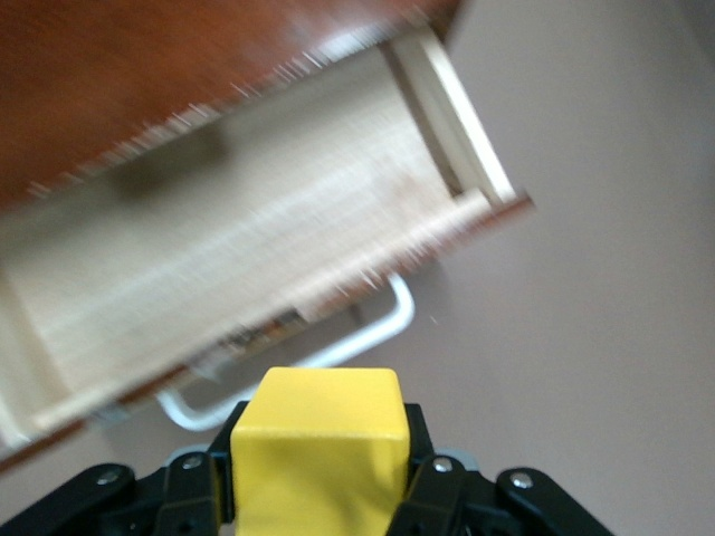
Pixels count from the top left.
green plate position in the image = No green plate visible.
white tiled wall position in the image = No white tiled wall visible.
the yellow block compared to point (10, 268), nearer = yellow block
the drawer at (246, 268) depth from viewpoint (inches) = 11.6
